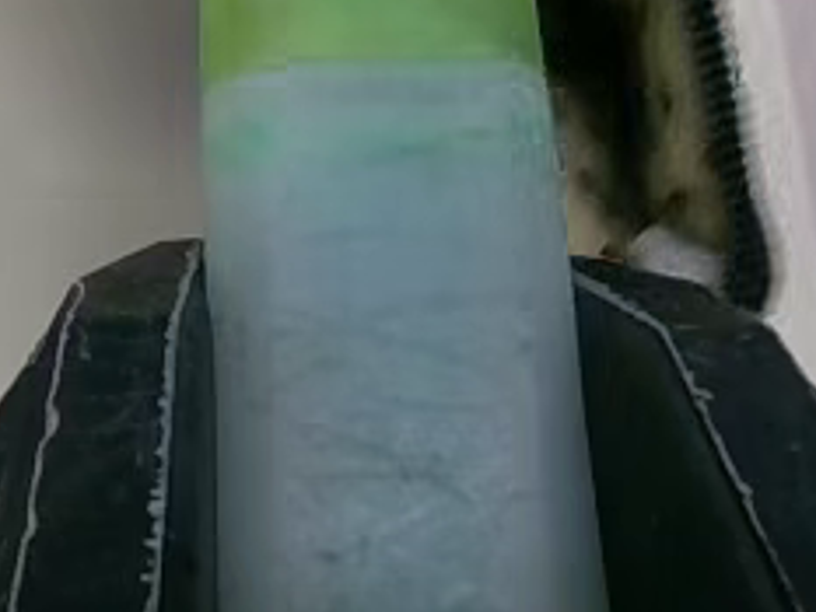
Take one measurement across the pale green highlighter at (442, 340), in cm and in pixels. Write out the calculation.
Physical size ≈ 2.2 cm
Endpoints: (219, 345), (572, 338)
Size in the image = √((572 − 219)² + (345 − 338)²) = 353 px
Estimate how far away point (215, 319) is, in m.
0.088
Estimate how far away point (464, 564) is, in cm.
7.8
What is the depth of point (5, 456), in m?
0.069
